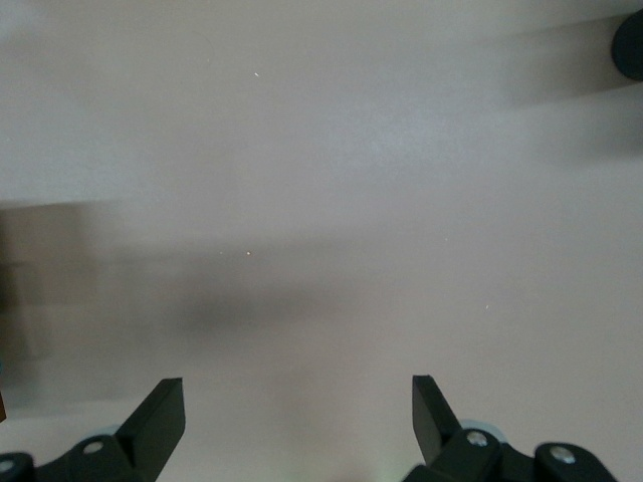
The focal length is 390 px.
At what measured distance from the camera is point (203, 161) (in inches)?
23.99

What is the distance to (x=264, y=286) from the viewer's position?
0.634 metres

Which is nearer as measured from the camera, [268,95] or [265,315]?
[268,95]

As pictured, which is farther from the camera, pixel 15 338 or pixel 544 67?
pixel 15 338

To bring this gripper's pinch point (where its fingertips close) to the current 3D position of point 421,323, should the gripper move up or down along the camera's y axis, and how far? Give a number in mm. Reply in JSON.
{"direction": "down", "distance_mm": 72}

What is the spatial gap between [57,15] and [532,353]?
0.911m

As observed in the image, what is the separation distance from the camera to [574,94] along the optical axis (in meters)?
0.560

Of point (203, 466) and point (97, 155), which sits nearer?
point (97, 155)

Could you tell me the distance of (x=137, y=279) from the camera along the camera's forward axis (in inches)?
25.43

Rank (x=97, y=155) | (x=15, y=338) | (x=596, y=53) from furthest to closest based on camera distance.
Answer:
1. (x=15, y=338)
2. (x=97, y=155)
3. (x=596, y=53)

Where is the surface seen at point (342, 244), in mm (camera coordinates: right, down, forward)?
(29, 3, 616)

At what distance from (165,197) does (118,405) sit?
38.5cm

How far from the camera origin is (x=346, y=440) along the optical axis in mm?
668

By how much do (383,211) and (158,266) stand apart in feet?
1.240

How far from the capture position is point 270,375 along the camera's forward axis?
0.658 metres

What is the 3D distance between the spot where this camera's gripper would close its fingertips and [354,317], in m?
0.477

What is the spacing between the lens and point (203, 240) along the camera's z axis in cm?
62.9

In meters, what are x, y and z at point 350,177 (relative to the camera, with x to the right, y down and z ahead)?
(0.040, -0.101, 0.599)

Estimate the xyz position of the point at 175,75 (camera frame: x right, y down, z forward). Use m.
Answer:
(-0.228, -0.256, 0.591)

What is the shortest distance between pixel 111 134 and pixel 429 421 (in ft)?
2.145

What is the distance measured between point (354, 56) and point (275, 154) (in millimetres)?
184

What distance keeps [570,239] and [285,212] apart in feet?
1.446

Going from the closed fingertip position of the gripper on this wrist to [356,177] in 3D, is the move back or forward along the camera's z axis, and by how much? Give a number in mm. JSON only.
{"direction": "forward", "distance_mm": 435}

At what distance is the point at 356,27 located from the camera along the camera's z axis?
0.565 meters

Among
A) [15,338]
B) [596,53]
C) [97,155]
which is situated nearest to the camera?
[596,53]

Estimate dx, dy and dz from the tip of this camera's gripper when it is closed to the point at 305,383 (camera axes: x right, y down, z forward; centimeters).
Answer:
(-2.0, 17.8, 49.2)

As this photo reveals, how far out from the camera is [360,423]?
2.171ft
